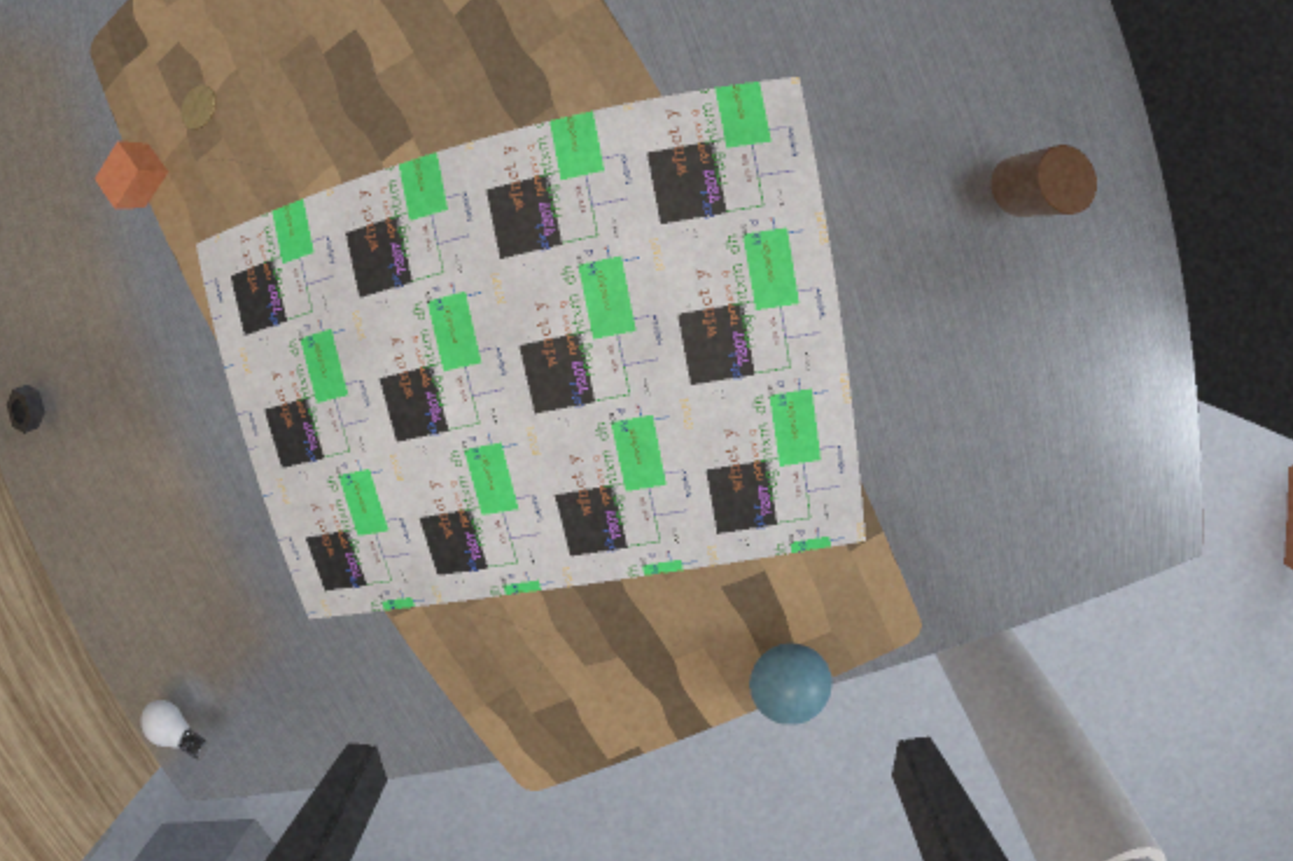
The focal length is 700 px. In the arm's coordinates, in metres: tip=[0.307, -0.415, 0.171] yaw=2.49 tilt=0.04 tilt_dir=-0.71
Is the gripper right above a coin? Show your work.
Coin: pixel (199, 106)
Going straight down, the gripper lands at: (671, 476)
Gap right in the picture ≈ -0.229 m
Gap up in the picture ≈ 0.199 m
Picture right, in the arm's axes = (cos(yaw), sin(yaw)) = (cos(2.49), sin(2.49)) = (-0.795, 0.606)
Picture up, in the arm's axes = (-sin(yaw), cos(yaw)) = (-0.606, -0.795)
Move = gap right * picture right + gap up * picture up = -0.229 * (-0.795, 0.606) + 0.199 * (-0.606, -0.795) = (0.061, -0.297) m
New position = tip + move = (0.307, -0.415) + (0.061, -0.297) = (0.368, -0.712) m
Distance to move = sqrt(0.061^2 + (-0.297)^2) = 0.303 m
Lined up (within 0.02 m)? 0.303 >= 0.02, so no
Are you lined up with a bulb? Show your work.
Bulb: pixel (171, 729)
Going straight down, the gripper lands at: (671, 476)
Gap right in the picture ≈ -0.334 m
Gap up in the picture ≈ -0.162 m
Picture right, in the arm's axes = (cos(yaw), sin(yaw)) = (cos(2.49), sin(2.49)) = (-0.795, 0.606)
Picture up, in the arm's axes = (-sin(yaw), cos(yaw)) = (-0.606, -0.795)
Move = gap right * picture right + gap up * picture up = -0.334 * (-0.795, 0.606) + (-0.162) * (-0.606, -0.795) = (0.364, -0.074) m
New position = tip + move = (0.307, -0.415) + (0.364, -0.074) = (0.671, -0.489) m
Distance to move = sqrt(0.364^2 + (-0.074)^2) = 0.371 m
Lined up (within 0.02 m)? 0.371 >= 0.02, so no
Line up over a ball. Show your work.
Ball: pixel (790, 684)
Going straight down, the gripper lands at: (671, 476)
Gap right in the picture ≈ 0.052 m
Gap up in the picture ≈ -0.088 m
Picture right, in the arm's axes = (cos(yaw), sin(yaw)) = (cos(2.49), sin(2.49)) = (-0.795, 0.606)
Picture up, in the arm's axes = (-sin(yaw), cos(yaw)) = (-0.606, -0.795)
Move = gap right * picture right + gap up * picture up = 0.052 * (-0.795, 0.606) + (-0.088) * (-0.606, -0.795) = (0.012, 0.101) m
New position = tip + move = (0.307, -0.415) + (0.012, 0.101) = (0.319, -0.314) m
Distance to move = sqrt(0.012^2 + 0.101^2) = 0.102 m
Lined up to begin with (within 0.02 m)? 0.102 >= 0.02, so no
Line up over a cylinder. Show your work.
Cylinder: pixel (1044, 183)
Going straight down, the gripper lands at: (671, 476)
Gap right in the picture ≈ 0.145 m
Gap up in the picture ≈ 0.130 m
Picture right, in the arm's axes = (cos(yaw), sin(yaw)) = (cos(2.49), sin(2.49)) = (-0.795, 0.606)
Picture up, in the arm's axes = (-sin(yaw), cos(yaw)) = (-0.606, -0.795)
Move = gap right * picture right + gap up * picture up = 0.145 * (-0.795, 0.606) + 0.130 * (-0.606, -0.795) = (-0.194, -0.015) m
New position = tip + move = (0.307, -0.415) + (-0.194, -0.015) = (0.113, -0.430) m
Distance to move = sqrt((-0.194)^2 + (-0.015)^2) = 0.195 m
Lined up to begin with (within 0.02 m)? 0.195 >= 0.02, so no
